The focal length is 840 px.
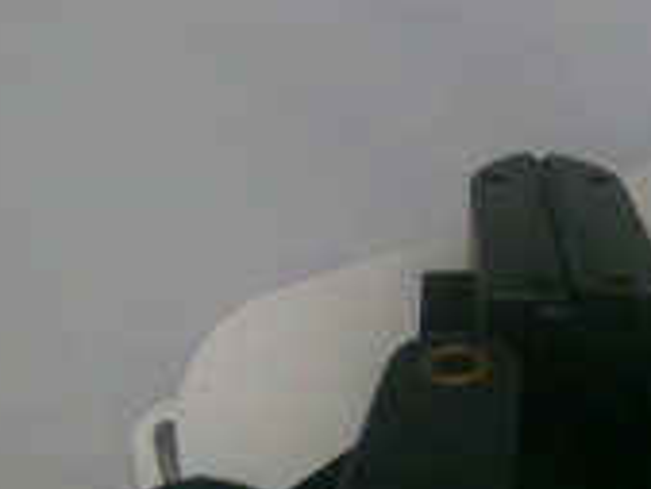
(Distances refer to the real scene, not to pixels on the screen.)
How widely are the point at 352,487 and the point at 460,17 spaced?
11.8 centimetres

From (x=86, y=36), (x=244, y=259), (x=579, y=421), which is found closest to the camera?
(x=579, y=421)

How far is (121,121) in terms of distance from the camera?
0.159 m

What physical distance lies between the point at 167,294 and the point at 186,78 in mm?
42

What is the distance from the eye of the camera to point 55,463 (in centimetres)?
13.9

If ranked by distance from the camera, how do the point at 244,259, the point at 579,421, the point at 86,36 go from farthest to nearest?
the point at 86,36, the point at 244,259, the point at 579,421

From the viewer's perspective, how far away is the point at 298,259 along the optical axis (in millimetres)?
145

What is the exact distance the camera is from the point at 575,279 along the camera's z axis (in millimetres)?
73

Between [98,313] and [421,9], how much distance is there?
0.081m

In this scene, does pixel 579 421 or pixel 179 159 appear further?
pixel 179 159

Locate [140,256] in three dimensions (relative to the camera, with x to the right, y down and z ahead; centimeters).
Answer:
(-3.1, 0.2, 14.9)

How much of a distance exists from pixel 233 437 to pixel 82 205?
6.5cm

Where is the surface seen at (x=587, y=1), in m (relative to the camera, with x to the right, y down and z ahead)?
(0.051, -0.048, 0.156)

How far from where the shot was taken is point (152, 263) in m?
0.148

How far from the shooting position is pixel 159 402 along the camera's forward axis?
14.0cm

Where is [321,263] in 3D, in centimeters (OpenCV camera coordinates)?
(0.0, 0.3, 14.4)

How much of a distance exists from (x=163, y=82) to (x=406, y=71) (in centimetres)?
4.5

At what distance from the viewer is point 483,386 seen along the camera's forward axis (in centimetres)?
6.8

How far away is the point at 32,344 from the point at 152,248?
24mm

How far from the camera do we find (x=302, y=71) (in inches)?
6.21

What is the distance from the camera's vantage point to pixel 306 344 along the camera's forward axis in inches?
4.25

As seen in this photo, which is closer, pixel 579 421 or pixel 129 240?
pixel 579 421
